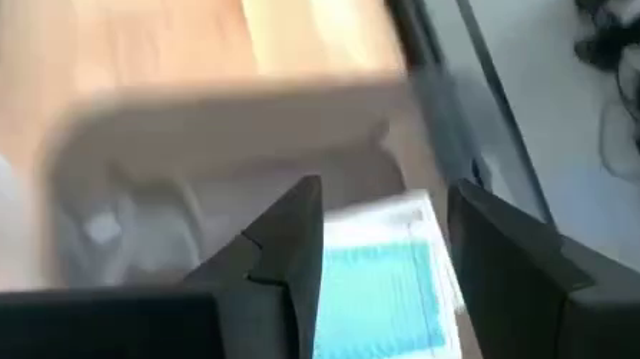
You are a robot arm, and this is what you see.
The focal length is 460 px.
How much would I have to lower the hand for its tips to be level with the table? The tips are 14.0 centimetres up.
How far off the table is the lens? The camera is at 23.0 centimetres.
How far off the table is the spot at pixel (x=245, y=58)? It's 0.0 centimetres up.
